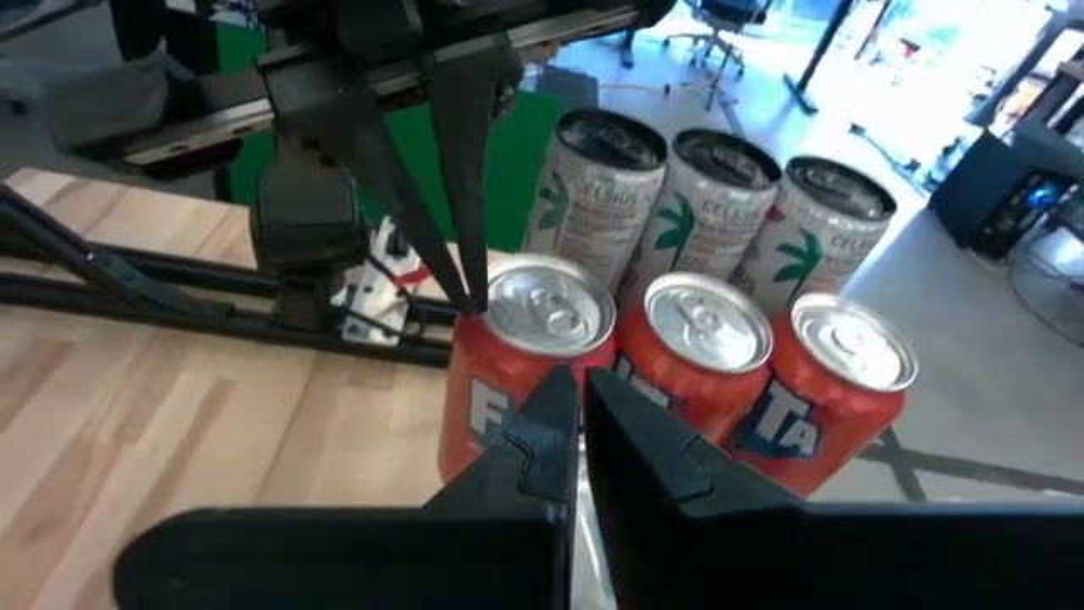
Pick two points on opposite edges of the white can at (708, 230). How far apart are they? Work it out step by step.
Real size ≈ 5.0 cm
Endpoints: (652, 210), (747, 245)
Size in pixels = √((747 - 652)² + (245 - 210)²) = 101 px
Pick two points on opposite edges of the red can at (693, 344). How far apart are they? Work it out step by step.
Real size ≈ 5.9 cm
Endpoints: (635, 303), (760, 391)
Size in pixels = √((760 - 635)² + (391 - 303)²) = 153 px
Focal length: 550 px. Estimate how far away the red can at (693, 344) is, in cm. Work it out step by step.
Depth = focal length × real size / size in pixels = 550 × 5.9 / 153 = 21.2 cm
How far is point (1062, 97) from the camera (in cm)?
273.3
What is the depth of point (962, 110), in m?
3.684
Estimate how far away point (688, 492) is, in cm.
6.0
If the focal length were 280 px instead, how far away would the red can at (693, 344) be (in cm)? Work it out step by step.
Depth = focal length × real size / size in pixels = 280 × 5.9 / 153 = 10.8 cm
